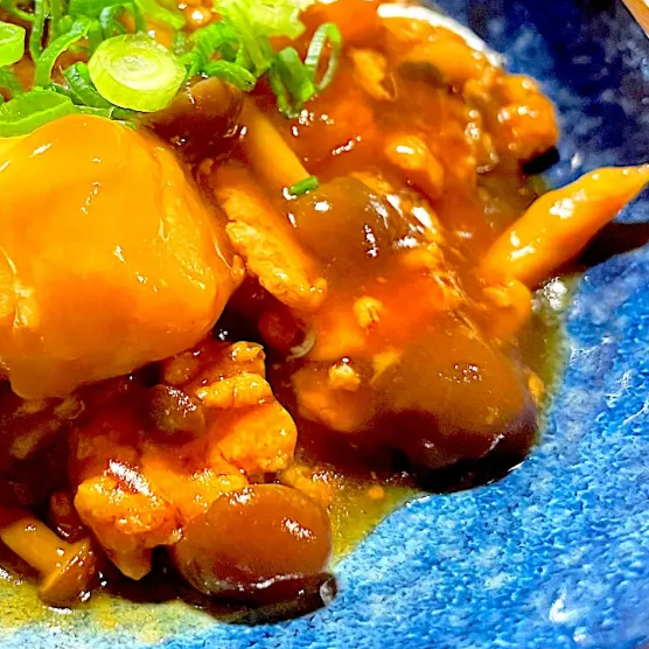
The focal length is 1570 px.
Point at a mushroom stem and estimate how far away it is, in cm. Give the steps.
Position in the image: (53, 559)
Edges: (12, 522), (89, 593)
Apparent span = √((89 − 12)² + (593 − 522)²) = 105 px
Real span ≈ 1.3 cm
Distance = focal length × real span / apparent span = 1570 × 1.3 / 105 = 19.4 cm
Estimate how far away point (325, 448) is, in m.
0.209
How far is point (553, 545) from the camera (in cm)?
19.1
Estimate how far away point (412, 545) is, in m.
0.199
